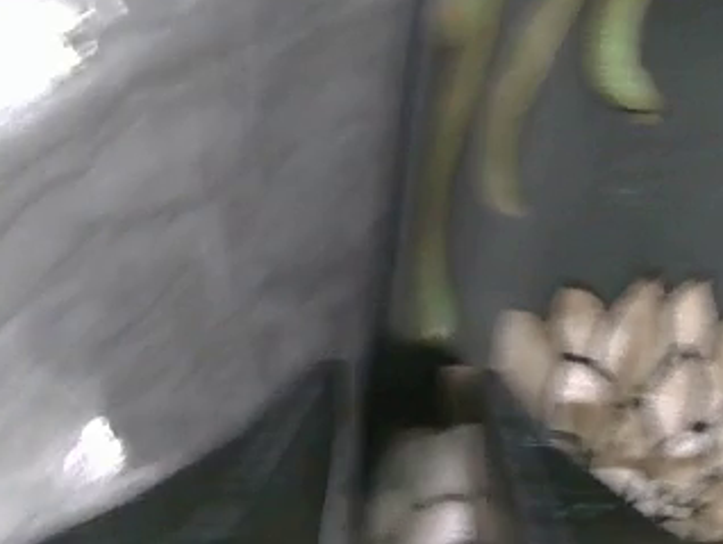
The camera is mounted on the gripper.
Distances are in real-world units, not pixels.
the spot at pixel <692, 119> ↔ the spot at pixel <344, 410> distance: 8.0cm
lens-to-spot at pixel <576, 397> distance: 16.6cm
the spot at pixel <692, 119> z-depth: 15.3cm
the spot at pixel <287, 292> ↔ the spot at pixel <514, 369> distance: 4.4cm
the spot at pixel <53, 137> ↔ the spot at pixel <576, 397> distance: 10.1cm
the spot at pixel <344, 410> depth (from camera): 15.5cm
